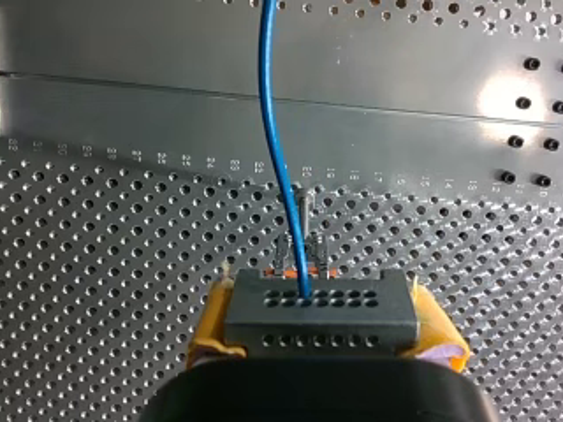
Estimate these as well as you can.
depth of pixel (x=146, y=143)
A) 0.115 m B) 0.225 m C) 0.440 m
C)
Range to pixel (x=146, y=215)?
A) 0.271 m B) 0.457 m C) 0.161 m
B)
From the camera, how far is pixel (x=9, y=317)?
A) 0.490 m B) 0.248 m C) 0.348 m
A)
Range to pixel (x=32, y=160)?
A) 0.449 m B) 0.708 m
A)
